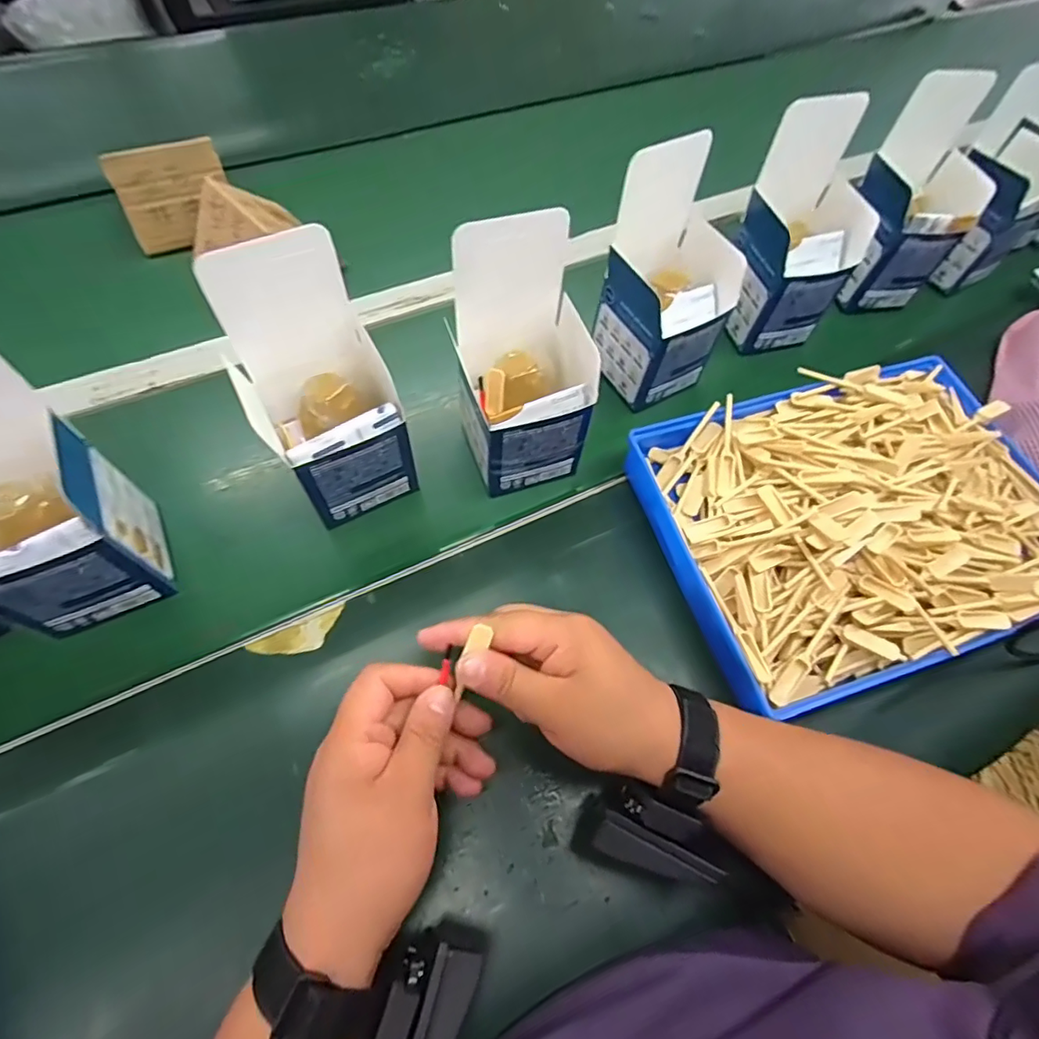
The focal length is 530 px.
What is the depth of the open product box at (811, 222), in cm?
47.8
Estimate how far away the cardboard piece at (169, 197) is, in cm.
52.7
